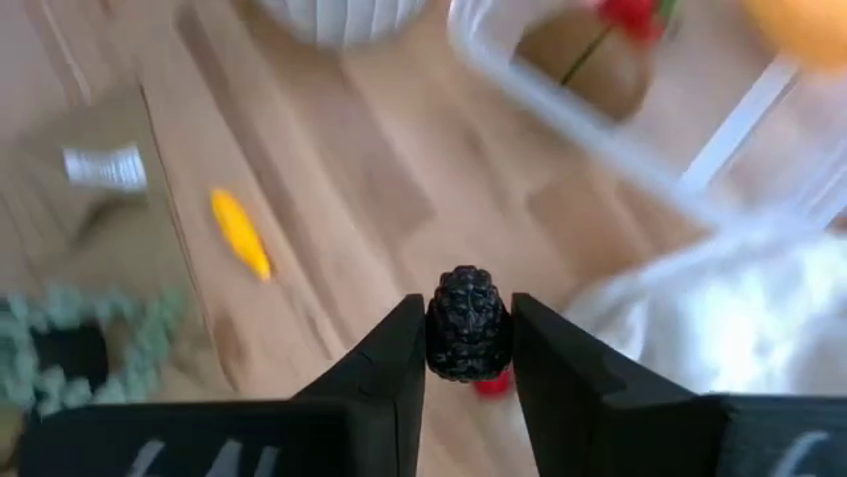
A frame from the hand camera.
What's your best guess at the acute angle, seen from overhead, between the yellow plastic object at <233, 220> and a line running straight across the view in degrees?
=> 57°
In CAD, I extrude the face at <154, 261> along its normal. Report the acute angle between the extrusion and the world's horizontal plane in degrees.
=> 87°
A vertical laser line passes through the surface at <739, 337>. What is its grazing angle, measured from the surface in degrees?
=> 77°
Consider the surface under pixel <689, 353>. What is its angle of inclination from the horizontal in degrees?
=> 16°
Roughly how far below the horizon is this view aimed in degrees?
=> 76°
